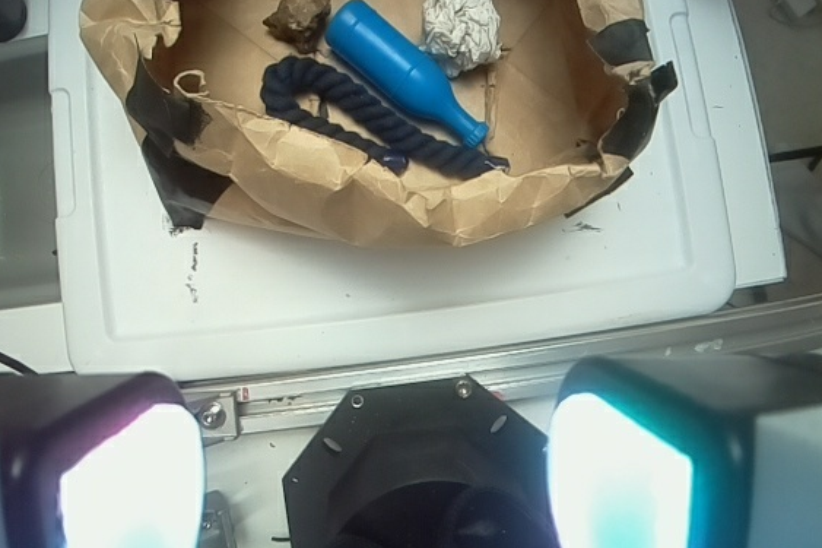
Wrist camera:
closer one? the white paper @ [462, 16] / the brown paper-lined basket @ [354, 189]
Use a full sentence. Weighing the white paper @ [462, 16] against the brown paper-lined basket @ [354, 189] for camera distance, the nearer is the brown paper-lined basket.
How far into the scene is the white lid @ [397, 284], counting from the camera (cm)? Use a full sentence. Along the camera's viewing axis, the white lid @ [397, 284] is 29.3 centimetres out.
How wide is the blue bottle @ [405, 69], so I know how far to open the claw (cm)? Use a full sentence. A grasp on the blue bottle @ [405, 69] requires a jaw opening of about 3.2 centimetres.
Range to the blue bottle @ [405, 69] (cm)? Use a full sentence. The blue bottle @ [405, 69] sits 27.7 centimetres from the camera.
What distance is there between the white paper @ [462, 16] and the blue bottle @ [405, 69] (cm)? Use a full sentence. The real-world distance between the white paper @ [462, 16] and the blue bottle @ [405, 69] is approximately 4.3 centimetres.
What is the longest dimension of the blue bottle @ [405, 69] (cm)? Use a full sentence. The real-world length of the blue bottle @ [405, 69] comes to approximately 11.4 centimetres.
